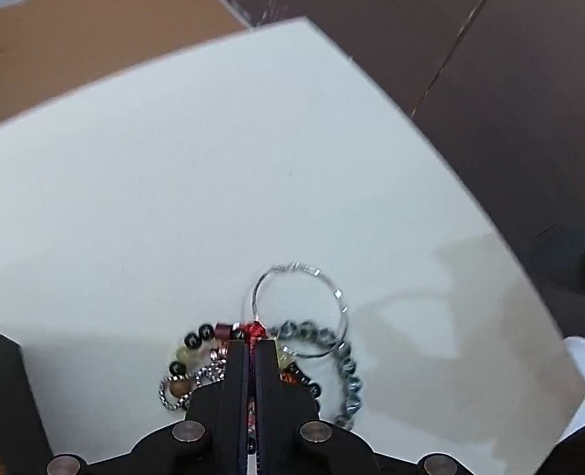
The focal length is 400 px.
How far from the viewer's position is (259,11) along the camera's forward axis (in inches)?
36.10

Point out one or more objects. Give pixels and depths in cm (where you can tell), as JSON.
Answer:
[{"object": "white bench", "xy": [127, 199], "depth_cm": 20.5}, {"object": "thin silver hoop", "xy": [297, 296]}, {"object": "grey beaded bracelet", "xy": [343, 368]}]

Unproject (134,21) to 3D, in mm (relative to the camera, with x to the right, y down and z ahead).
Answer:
(-405, -581, 898)

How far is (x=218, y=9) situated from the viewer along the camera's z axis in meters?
0.980

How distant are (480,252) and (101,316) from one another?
22.6 cm

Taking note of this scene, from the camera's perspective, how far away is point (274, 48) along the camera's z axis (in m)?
0.279

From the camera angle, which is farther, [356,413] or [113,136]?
[113,136]

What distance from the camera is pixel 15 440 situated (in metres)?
0.108

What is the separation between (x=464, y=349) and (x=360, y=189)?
0.371ft

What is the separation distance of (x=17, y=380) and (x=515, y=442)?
268 millimetres

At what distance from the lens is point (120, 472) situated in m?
0.064

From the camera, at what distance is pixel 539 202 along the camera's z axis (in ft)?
1.801

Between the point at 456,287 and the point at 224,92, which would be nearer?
the point at 456,287

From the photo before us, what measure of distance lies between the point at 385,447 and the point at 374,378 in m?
0.037

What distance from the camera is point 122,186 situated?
20.7 centimetres

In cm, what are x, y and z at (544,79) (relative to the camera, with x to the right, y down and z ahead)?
(36.1, -22.2, 45.5)

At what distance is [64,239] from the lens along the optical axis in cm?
18.6

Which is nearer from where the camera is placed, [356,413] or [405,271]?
[356,413]
